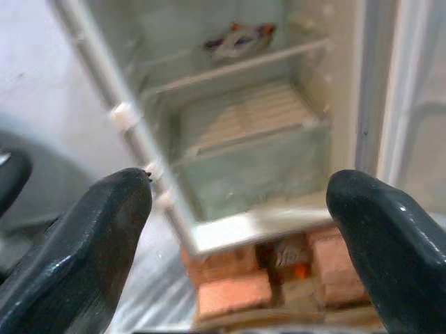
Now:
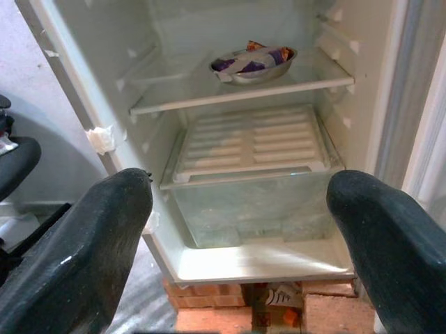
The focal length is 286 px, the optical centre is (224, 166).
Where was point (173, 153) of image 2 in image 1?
[175, 135]
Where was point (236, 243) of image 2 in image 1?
[244, 209]
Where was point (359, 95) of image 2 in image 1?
[337, 50]
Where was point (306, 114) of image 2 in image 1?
[287, 84]
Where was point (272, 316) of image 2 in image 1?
[285, 274]
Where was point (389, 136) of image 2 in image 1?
[369, 75]
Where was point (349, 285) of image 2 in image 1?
hidden
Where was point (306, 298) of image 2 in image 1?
[316, 243]
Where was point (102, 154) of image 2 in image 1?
[126, 130]
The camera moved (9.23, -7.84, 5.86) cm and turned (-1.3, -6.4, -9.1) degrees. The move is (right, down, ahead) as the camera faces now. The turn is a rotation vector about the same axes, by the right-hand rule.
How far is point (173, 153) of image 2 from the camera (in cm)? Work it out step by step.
Match in image 1: (175, 135)
Lens distortion: small
With the camera's turn undone = (175, 135) rotated by (1.3, 6.4, 9.1) degrees = (213, 124)
Shift in x = 213 - 173 = 40 px
Pixels from centre = 213 - 224 = -11 px
Depth = (focal length · move right - pixels from centre · move ahead) / shift = (286 · 9.23 - (-11) · 5.86) / 40 = (2639.78 - (-64.46)) / 40 = 2704.24 / 40 = 67.6 cm
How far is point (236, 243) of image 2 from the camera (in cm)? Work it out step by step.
Match in image 1: (244, 209)
Lens distortion: small
With the camera's turn undone = (244, 209) rotated by (1.3, 6.4, 9.1) degrees = (270, 208)
Shift in y = 208 - 243 = -35 px
Pixels from centre = 208 - 166 = 42 px
Depth = (focal length · move down - pixels from centre · move ahead) / shift = (286 · (-7.84) - 42 · 5.86) / (-35) = (-2242.24 - 246.12) / (-35) = -2488.36 / (-35) = 71.1 cm
